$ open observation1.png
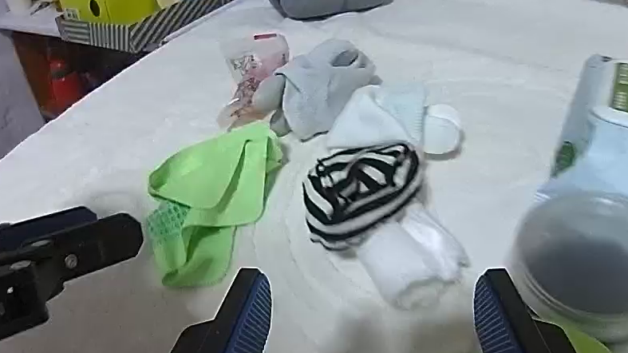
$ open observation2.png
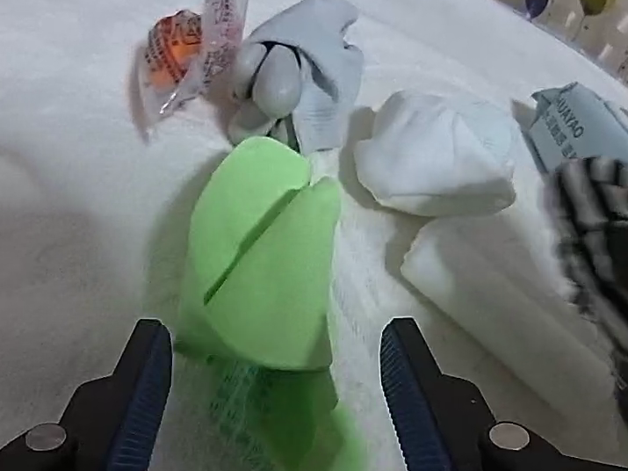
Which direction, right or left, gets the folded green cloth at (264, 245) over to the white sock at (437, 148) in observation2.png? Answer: Right
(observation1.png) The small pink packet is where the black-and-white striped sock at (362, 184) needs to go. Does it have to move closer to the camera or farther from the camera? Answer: Farther
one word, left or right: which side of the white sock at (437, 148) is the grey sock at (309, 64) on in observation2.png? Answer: Left
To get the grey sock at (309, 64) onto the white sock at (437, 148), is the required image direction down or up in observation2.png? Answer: Down
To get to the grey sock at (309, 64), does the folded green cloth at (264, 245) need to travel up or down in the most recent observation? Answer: Up
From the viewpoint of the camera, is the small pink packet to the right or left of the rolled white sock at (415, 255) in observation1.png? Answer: Left
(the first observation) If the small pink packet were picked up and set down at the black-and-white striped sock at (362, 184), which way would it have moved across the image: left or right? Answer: Right
